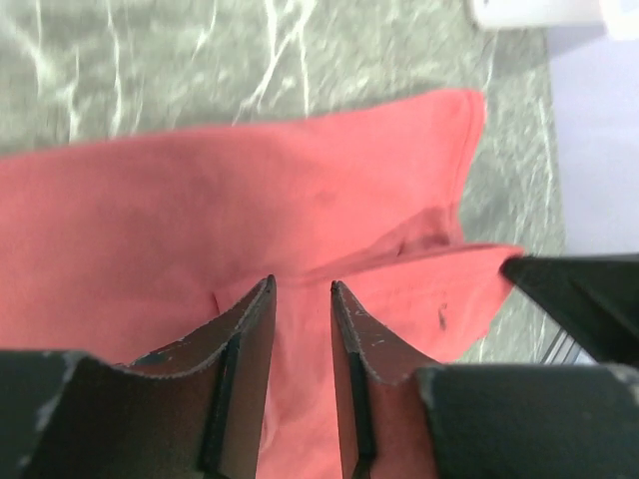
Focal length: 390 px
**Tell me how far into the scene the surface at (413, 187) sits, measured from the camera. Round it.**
26 centimeters

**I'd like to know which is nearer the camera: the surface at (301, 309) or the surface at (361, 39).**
the surface at (301, 309)

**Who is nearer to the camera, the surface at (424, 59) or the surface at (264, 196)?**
the surface at (264, 196)

